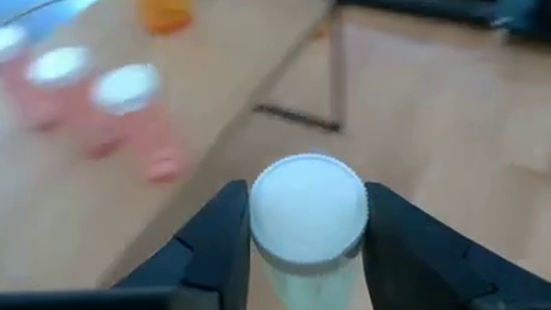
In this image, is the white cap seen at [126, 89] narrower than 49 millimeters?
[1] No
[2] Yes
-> 2
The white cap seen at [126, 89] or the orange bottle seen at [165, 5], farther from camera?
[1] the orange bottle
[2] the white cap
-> 1
